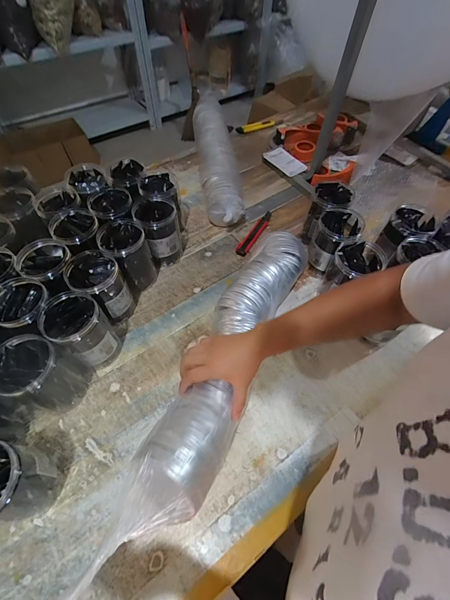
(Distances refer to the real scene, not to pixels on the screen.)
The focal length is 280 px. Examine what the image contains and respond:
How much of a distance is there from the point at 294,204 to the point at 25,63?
186.5cm

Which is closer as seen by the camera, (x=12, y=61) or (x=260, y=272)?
(x=260, y=272)

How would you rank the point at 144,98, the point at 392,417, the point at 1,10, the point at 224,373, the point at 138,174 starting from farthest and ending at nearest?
the point at 144,98 → the point at 1,10 → the point at 138,174 → the point at 224,373 → the point at 392,417

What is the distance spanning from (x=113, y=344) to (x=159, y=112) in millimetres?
2312

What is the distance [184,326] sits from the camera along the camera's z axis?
622 millimetres

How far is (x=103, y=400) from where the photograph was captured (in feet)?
1.77

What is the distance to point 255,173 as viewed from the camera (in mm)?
896

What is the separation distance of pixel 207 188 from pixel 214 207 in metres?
0.06

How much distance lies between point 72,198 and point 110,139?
6.057 feet

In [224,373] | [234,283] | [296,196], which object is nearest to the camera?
[224,373]

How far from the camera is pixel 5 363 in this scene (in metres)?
0.43

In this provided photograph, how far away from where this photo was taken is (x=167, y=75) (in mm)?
2200

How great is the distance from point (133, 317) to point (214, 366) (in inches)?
11.51

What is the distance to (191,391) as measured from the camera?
0.42m

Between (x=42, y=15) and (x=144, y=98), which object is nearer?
(x=42, y=15)

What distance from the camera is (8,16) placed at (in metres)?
1.45

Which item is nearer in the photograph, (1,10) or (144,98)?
(1,10)

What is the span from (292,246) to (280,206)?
25.4 cm

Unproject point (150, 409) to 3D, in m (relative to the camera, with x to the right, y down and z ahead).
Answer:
(-0.139, 0.205, 0.528)

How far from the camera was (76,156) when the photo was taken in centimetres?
189.2

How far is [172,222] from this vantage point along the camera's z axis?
635 mm

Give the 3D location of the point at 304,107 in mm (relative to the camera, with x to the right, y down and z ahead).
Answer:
(297, -718, 1052)

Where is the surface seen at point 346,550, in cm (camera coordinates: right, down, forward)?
(9.4, 19.4, 21.8)
